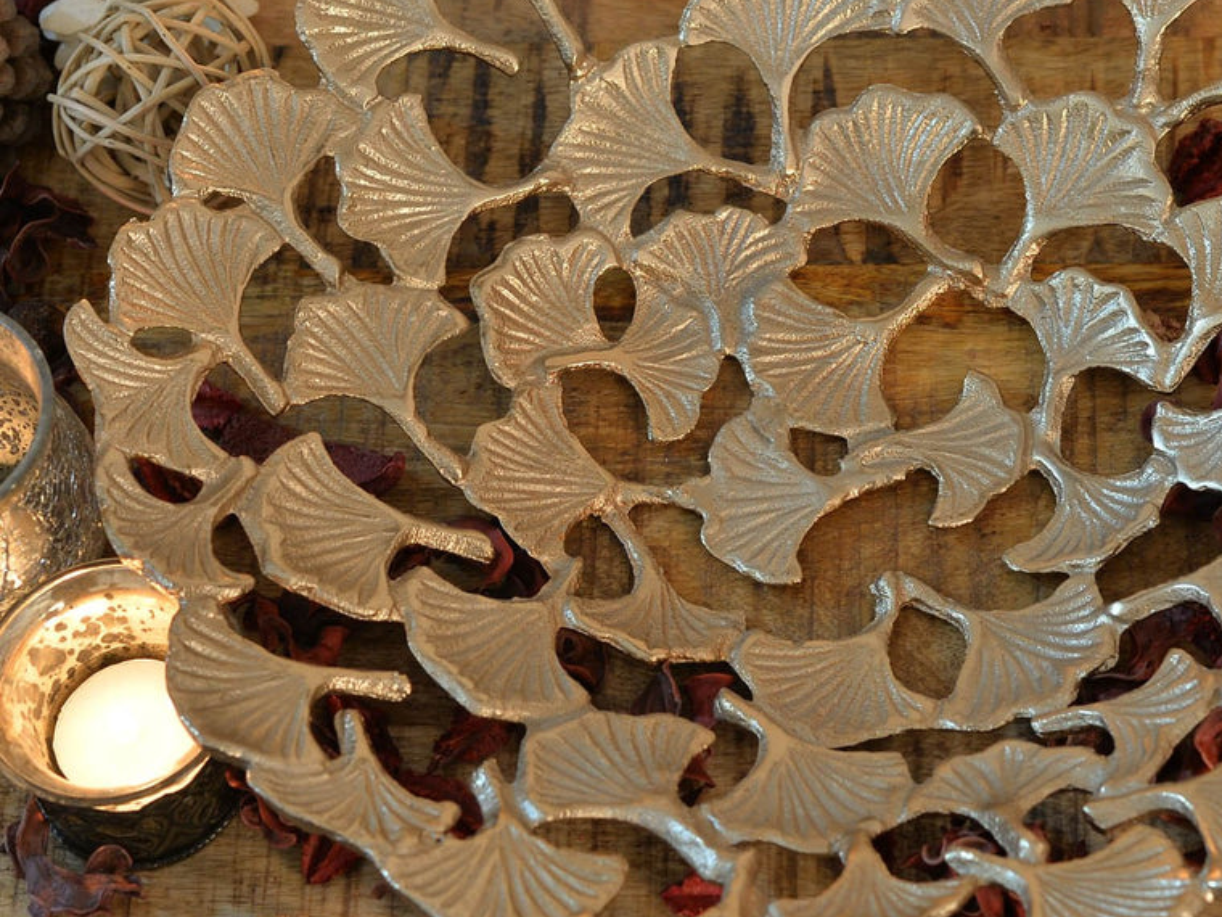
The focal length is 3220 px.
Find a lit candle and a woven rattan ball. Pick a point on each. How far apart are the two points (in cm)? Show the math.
Lit candle: pixel (121, 729), depth ~ 69.5 cm
Woven rattan ball: pixel (145, 87), depth ~ 74.1 cm
Gap in the image plane ~ 14.2 cm
Depth gap = 74.1 - 69.5 = 4.6 cm
Distance = sqrt(gap in the image plane**2 + depth gap**2) = sqrt(14.2**2 + 4.6**2) = 14.9 cm
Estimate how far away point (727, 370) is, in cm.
74.2
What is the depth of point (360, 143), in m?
0.73
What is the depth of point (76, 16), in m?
0.76
